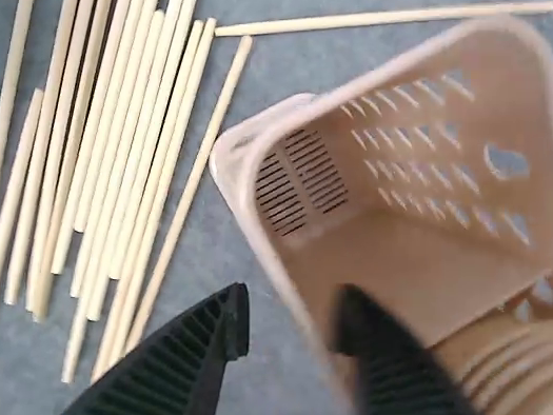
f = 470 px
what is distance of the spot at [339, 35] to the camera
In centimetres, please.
25.8 centimetres
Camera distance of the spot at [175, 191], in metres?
0.252 metres
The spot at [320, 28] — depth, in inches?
10.1 inches
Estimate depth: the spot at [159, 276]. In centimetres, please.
25.4 centimetres
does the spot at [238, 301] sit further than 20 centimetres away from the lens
no
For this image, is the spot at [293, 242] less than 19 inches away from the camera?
yes
